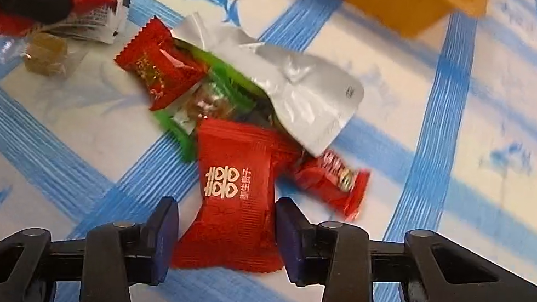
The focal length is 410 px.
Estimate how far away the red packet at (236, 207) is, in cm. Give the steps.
True size: about 5.9 cm
Edges: (226, 267), (250, 125)
Size in the image = sqrt((250 - 226)^2 + (267 - 125)^2) = 144 px
Distance = focal length * true size / size in the image = 410 * 5.9 / 144 = 16.8 cm
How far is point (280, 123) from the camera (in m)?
0.18
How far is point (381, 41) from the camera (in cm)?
27.3
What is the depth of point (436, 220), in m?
0.19
